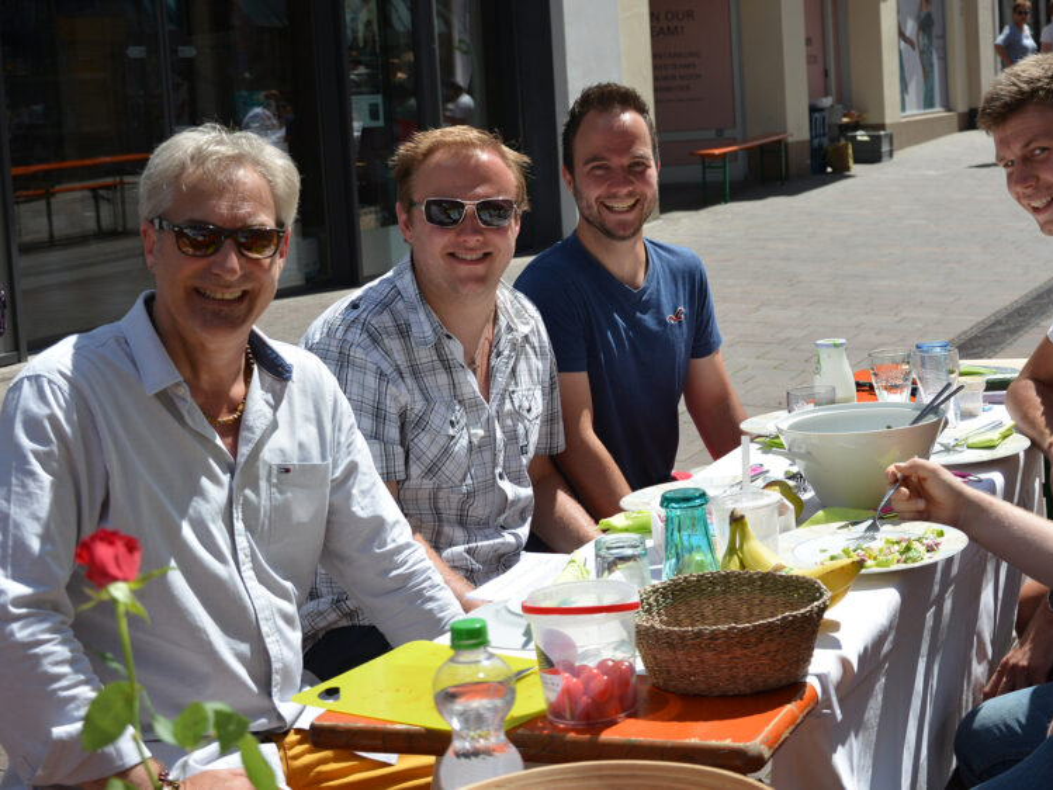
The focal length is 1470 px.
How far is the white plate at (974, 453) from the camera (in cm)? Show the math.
Edge pixels: (941, 464), (1020, 433)
Physical span ≈ 20.4 cm
Apparent span = √((1020 - 941)² + (464 - 433)²) = 85 px
Depth = focal length · physical span / apparent span = 1470 · 20.4 / 85 = 352.8 cm
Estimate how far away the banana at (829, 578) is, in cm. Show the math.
Edge pixels: (864, 562), (828, 601)
Physical span ≈ 8.9 cm
Apparent span = √((864 - 828)² + (601 - 562)²) = 53 px
Depth = focal length · physical span / apparent span = 1470 · 8.9 / 53 = 246.8 cm
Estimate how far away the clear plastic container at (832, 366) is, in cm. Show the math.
Edge pixels: (832, 338), (837, 403)
Physical span ≈ 17.8 cm
Apparent span = √((837 - 832)² + (403 - 338)²) = 65 px
Depth = focal length · physical span / apparent span = 1470 · 17.8 / 65 = 402.6 cm
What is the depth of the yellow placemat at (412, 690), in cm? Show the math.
Edge pixels: (327, 681), (540, 716)
Physical span ≈ 33.1 cm
Apparent span = √((540 - 327)² + (716 - 681)²) = 216 px
Depth = focal length · physical span / apparent span = 1470 · 33.1 / 216 = 225.3 cm
